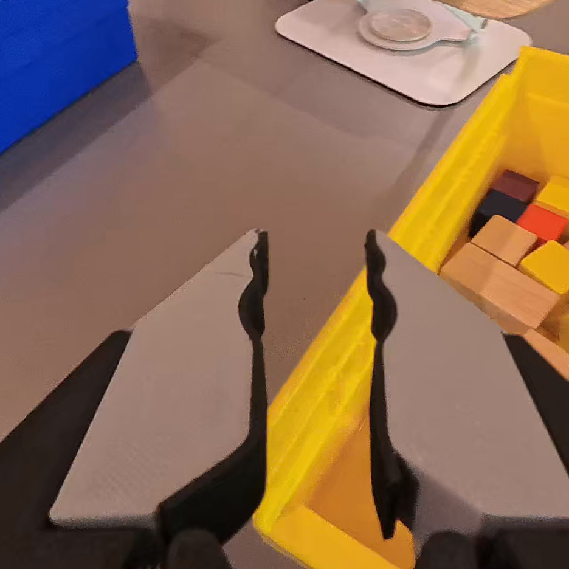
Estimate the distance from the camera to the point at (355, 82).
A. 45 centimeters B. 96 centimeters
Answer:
A
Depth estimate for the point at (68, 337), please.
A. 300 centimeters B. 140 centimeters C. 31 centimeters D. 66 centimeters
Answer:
C
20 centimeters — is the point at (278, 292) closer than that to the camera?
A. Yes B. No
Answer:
B
